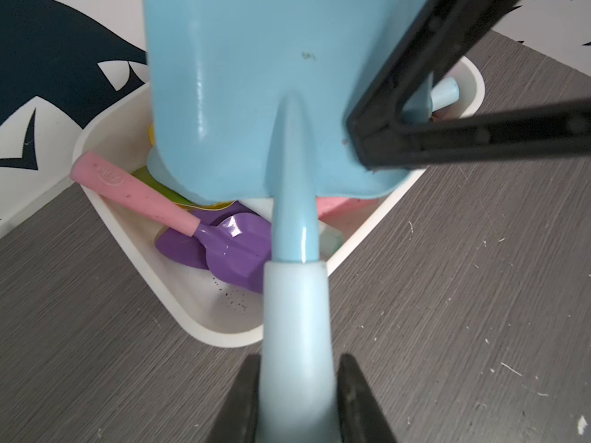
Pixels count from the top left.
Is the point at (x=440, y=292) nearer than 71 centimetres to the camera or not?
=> Yes.
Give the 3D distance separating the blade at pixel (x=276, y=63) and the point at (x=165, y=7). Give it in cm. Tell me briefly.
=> Looks like 3.4 centimetres.
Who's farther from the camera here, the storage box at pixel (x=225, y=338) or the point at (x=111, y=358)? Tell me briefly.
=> the point at (x=111, y=358)
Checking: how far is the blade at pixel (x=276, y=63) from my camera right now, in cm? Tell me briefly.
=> Close to 8.9 centimetres.
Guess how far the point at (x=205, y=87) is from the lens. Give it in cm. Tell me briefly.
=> Around 8.8 centimetres.
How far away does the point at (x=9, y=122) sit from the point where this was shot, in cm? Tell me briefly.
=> Maybe 29.4 centimetres.
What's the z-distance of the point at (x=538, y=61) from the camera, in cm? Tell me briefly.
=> 41.2 centimetres, roughly.
